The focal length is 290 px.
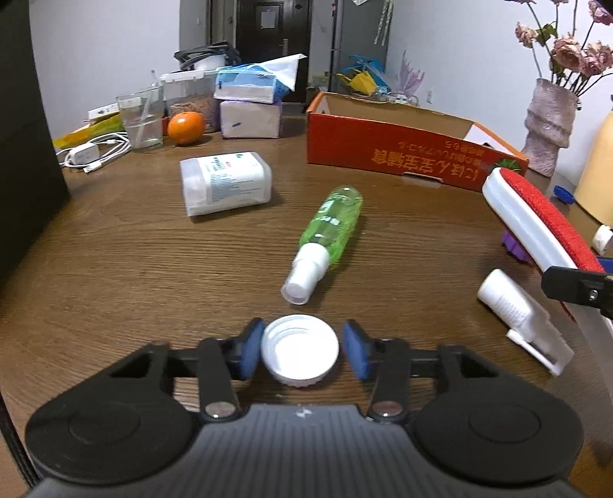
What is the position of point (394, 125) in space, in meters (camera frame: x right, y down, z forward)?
(0.109, -0.161, 0.316)

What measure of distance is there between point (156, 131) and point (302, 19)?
14.796ft

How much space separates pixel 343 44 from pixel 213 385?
3138 millimetres

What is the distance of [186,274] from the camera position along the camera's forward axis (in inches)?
8.04

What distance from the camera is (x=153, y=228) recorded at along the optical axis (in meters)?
0.248

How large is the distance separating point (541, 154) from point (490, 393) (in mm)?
741

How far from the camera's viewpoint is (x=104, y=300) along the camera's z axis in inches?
6.94

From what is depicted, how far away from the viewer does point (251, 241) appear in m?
0.238

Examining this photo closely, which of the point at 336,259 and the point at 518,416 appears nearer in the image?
the point at 518,416

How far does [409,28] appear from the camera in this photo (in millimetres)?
1727

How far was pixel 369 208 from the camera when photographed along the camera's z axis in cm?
28.9

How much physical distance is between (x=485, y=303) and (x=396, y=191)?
0.595 feet

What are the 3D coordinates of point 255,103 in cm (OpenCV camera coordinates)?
(-8.0, -24.4, 41.0)

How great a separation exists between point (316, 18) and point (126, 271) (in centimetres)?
483.2

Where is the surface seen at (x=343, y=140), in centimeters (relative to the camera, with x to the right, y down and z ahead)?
(4.8, -14.6, 34.1)

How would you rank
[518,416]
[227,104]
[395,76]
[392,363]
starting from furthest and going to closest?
1. [395,76]
2. [227,104]
3. [392,363]
4. [518,416]

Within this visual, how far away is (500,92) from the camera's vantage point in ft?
2.963

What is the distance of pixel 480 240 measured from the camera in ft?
0.855

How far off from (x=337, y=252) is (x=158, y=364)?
15.2 centimetres

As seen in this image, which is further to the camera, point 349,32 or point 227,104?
point 349,32

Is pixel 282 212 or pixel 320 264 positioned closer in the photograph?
pixel 320 264

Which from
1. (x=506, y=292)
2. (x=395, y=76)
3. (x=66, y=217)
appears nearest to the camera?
(x=506, y=292)

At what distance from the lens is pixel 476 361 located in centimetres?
7.9
